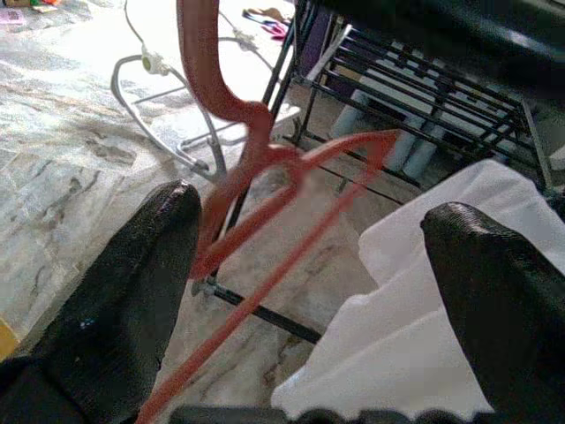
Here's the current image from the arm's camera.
Can you tell how far the spot at (229, 351) is from the camera? Give it in inches.
approx. 32 inches
If you stretched a string from the spot at (30, 120) straight to the spot at (75, 59), how long would it be? Give it in inches.
approx. 15 inches
How big is the depth gap between the spot at (30, 120) and the spot at (18, 314)? Give it in inches.
approx. 14 inches
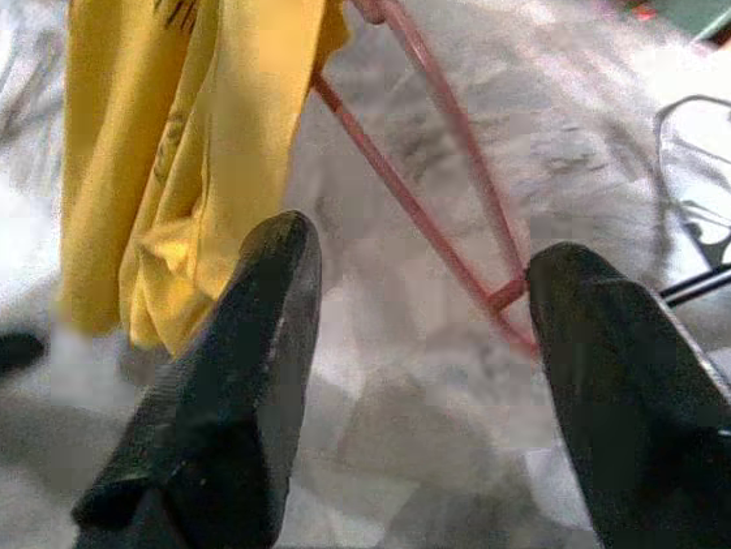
Can you tell how far the spot at (29, 170) is from the camera? Give it in inches.
approx. 36 inches
If you stretched a string from the spot at (517, 493) straight to the spot at (29, 170), how long would it be? Give it in inches.
approx. 40 inches
How big is the depth gap between the spot at (441, 382) and the spot at (51, 514)? Give it in inches.
approx. 11 inches
